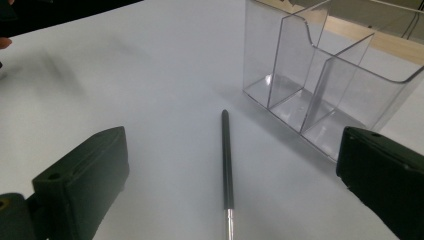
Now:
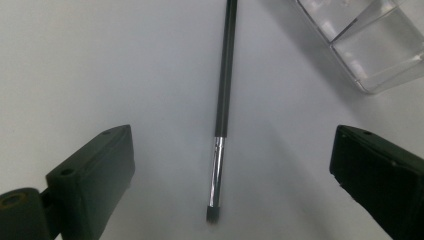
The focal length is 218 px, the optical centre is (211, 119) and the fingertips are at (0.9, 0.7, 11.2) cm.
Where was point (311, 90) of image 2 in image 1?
[295, 166]
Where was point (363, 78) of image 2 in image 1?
[331, 153]
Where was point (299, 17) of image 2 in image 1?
[274, 121]
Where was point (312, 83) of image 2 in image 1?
[294, 162]
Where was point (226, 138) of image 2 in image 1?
[234, 210]
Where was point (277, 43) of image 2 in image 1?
[262, 138]
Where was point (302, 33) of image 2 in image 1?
[278, 130]
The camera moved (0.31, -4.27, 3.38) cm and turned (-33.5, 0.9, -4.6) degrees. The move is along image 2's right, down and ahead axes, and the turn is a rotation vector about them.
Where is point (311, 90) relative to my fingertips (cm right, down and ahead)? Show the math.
In image 1: (295, 166)
Lens distortion: small
Without the rotation = (295, 166) rotated by (33.5, -0.9, 4.6) degrees = (295, 41)
Shift in y = 41 − 90 = -49 px
Pixels from centre = 41 − 119 = -78 px
Depth = (focal length × move down − pixels from centre × move ahead) / shift = (218 × (-4.27) − (-78) × 3.38) / (-49) = (-930.86 − (-263.64)) / (-49) = -667.22 / (-49) = 13.6 cm
Right of the camera = (x − centre x) × depth / focal length = (311 − 211) × 13.6 / 218 = 6.2 cm
Down from the camera = (y − centre y) × depth / focal length = (90 − 119) × 13.6 / 218 = -1.8 cm
From the fingertips = (right, down, depth) − fingertips = (6.2, -1.8, 13.6) − (0.9, 0.7, 11.2) = (5.3, -2.5, 2.4) cm
Between the fingers? no
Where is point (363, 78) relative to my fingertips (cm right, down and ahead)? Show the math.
In image 1: (331, 153)
Lens distortion: small
Without the rotation = (331, 153) rotated by (33.5, -0.9, 4.6) degrees = (337, 30)
Shift in y = 30 − 78 = -48 px
Pixels from centre = 30 − 119 = -89 px
Depth = (focal length × move down − pixels from centre × move ahead) / shift = (218 × (-4.27) − (-89) × 3.38) / (-48) = (-930.86 − (-300.82)) / (-48) = -630.04 / (-48) = 13.1 cm
Right of the camera = (x − centre x) × depth / focal length = (363 − 211) × 13.1 / 218 = 9.1 cm
Down from the camera = (y − centre y) × depth / focal length = (78 − 119) × 13.1 / 218 = -2.5 cm
From the fingertips = (right, down, depth) − fingertips = (9.1, -2.5, 13.1) − (0.9, 0.7, 11.2) = (8.2, -3.2, 1.9) cm
Between the fingers? no
